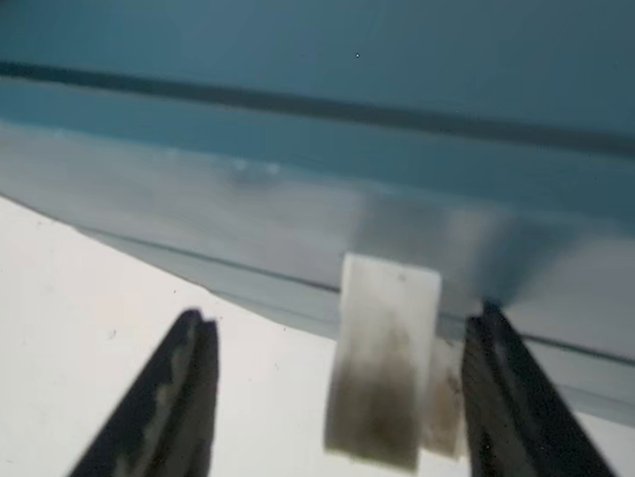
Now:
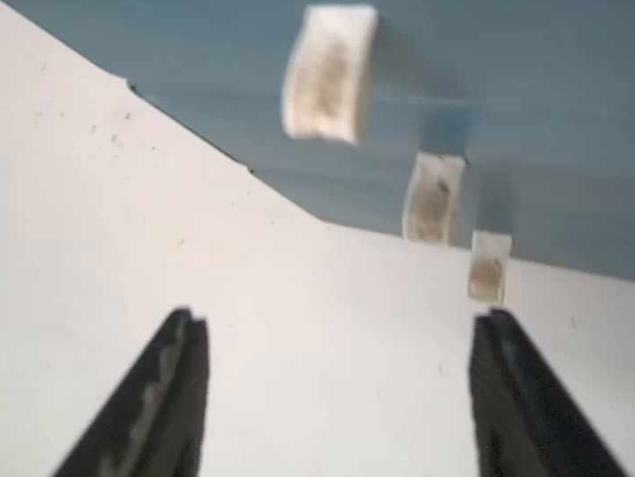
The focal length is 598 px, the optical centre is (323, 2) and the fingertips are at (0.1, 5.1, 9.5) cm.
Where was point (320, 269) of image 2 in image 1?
[271, 370]
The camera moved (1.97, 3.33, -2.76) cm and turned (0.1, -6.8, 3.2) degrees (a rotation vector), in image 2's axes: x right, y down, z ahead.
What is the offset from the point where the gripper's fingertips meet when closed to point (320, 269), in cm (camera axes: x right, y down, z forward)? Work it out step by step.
Same point in image 1: (271, 370)
Lens distortion: small
Corrected for the turn = (271, 370) rotated by (-0.1, 6.8, -3.2) degrees = (363, 371)
Shift in y = 371 - 269 = 102 px
Pixels from centre = 371 - 2 = 369 px
Depth = (focal length · move down - pixels from centre · move ahead) / shift = (598 · 3.33 - 369 · (-2.76)) / 102 = (1991.34 - (-1018.44)) / 102 = 3009.78 / 102 = 29.5 cm
Right of the camera ≈ -0.1 cm
Down from the camera ≈ 12.3 cm
From the fingertips = (right, down, depth) - fingertips = (-0.1, 12.3, 29.5) - (0.1, 5.1, 9.5) = (-0.2, 7.2, 20.0) cm
If I closed now, would that point be between the fingertips? no
